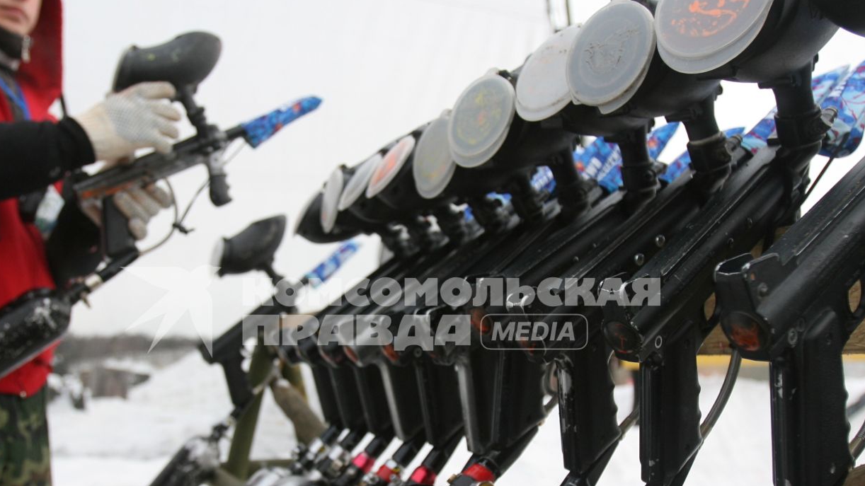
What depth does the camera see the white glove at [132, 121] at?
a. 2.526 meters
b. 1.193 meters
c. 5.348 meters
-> b
